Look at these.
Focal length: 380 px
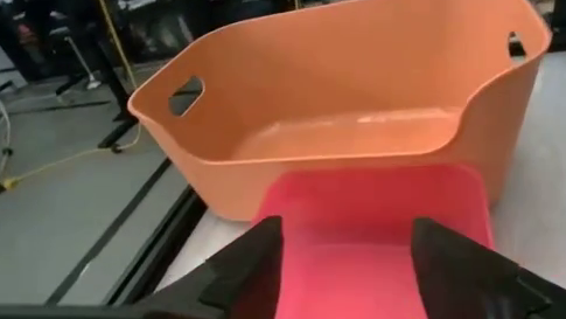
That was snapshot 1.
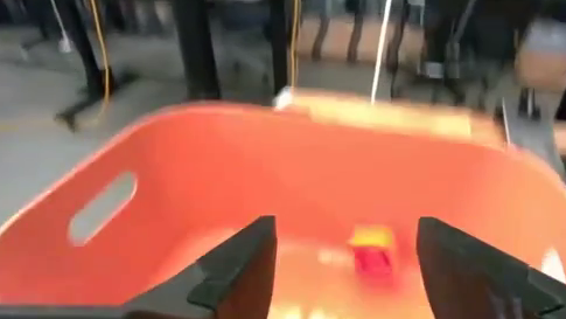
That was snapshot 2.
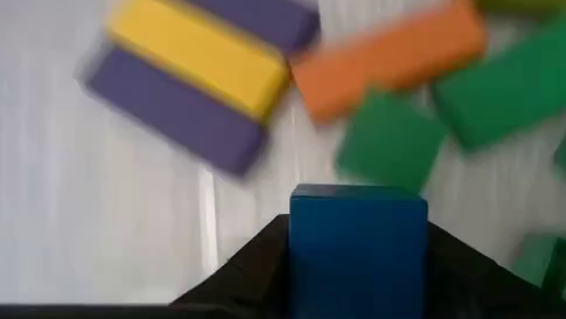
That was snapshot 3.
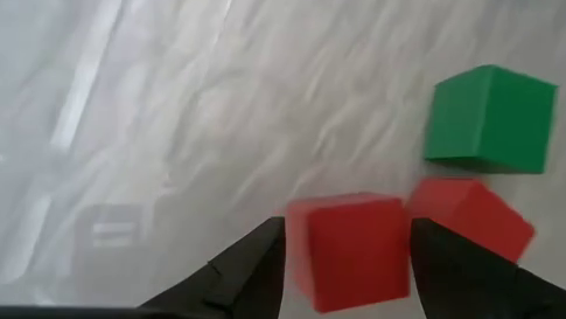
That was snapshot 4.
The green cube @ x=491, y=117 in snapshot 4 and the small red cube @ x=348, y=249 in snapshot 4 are 62 millimeters apart.
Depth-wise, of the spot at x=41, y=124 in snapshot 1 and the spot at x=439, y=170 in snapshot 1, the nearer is the spot at x=439, y=170 in snapshot 1.
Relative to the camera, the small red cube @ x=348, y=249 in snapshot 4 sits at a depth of 106 millimeters.
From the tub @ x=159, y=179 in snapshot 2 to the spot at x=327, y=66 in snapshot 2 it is 2527 millimeters.
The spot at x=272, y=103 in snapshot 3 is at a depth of 151 millimeters.
